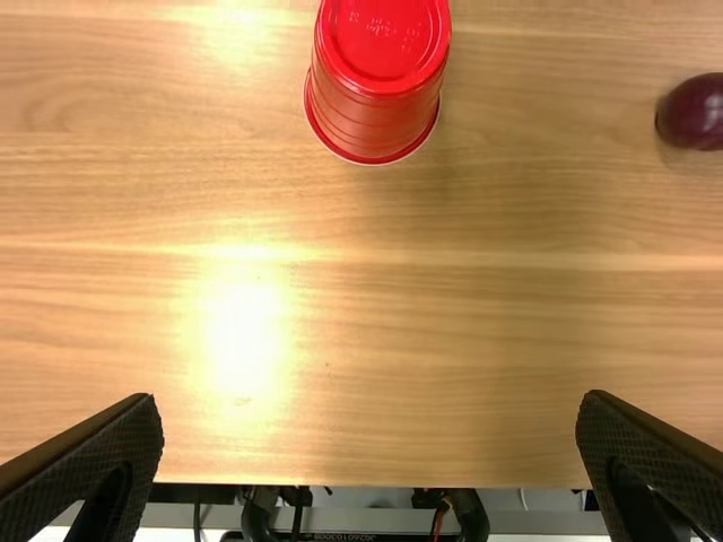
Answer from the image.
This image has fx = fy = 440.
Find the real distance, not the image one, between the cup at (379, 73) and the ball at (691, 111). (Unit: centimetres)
Approximately 22.5 centimetres
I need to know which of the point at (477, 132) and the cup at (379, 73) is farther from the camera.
The point at (477, 132)
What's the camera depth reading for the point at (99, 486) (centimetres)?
Approximately 6.3 centimetres
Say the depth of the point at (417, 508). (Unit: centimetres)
Approximately 36.2 centimetres
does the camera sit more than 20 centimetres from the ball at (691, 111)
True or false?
True
